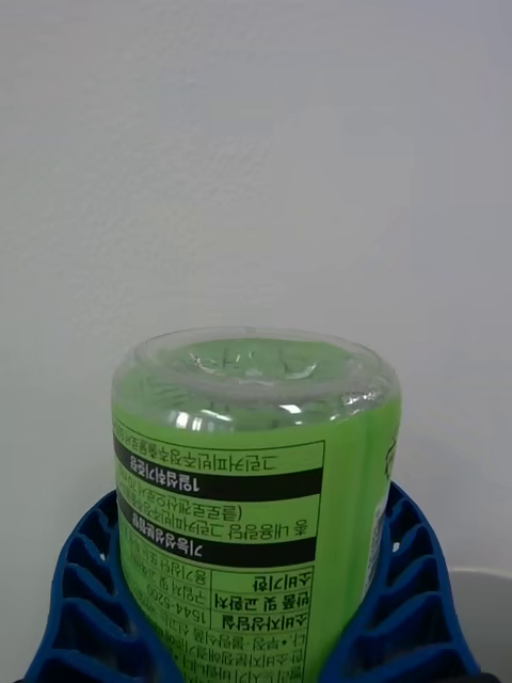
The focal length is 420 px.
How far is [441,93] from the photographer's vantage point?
0.26 metres

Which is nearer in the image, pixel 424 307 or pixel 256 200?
pixel 256 200

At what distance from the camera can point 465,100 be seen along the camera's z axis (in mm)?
262

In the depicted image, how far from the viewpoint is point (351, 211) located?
0.807 feet

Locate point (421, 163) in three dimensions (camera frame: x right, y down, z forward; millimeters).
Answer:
(105, -113, 262)

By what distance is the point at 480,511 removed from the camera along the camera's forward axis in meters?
0.35

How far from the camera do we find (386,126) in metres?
0.25

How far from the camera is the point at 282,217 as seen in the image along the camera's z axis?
227 millimetres

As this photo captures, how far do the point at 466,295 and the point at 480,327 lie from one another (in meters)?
0.03

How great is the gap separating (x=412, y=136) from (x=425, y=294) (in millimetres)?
99

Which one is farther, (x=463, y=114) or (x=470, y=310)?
(x=470, y=310)

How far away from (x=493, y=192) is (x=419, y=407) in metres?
0.15

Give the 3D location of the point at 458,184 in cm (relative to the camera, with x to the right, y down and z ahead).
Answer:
(13.4, -10.5, 27.4)

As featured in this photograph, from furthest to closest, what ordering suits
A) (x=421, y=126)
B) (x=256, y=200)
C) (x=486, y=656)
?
(x=486, y=656) → (x=421, y=126) → (x=256, y=200)

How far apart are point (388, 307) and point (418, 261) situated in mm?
38

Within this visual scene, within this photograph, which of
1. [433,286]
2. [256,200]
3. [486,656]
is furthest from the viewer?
[486,656]

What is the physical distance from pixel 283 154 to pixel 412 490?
0.25m

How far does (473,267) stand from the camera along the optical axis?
294 millimetres

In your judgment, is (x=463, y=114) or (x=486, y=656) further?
(x=486, y=656)

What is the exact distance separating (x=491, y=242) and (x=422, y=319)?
0.251 ft

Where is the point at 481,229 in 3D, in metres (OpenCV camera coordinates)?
(0.158, -0.079, 0.290)

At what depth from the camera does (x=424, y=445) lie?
1.011 feet

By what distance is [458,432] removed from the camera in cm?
32.2
